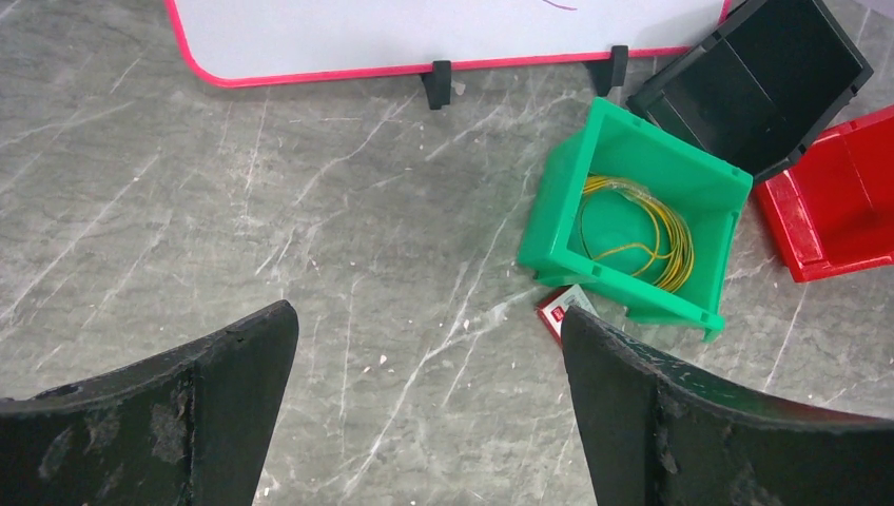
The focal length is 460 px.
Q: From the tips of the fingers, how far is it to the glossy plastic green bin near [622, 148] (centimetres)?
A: It measures 26 centimetres.
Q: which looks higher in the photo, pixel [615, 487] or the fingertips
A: The fingertips are higher in the photo.
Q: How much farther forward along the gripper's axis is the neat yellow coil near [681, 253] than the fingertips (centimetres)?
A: Still 17 centimetres.
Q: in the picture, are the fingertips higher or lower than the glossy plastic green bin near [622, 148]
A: In the picture, the fingertips appear lower than the glossy plastic green bin near [622, 148].
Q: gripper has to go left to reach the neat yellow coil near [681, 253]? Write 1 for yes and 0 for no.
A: 0
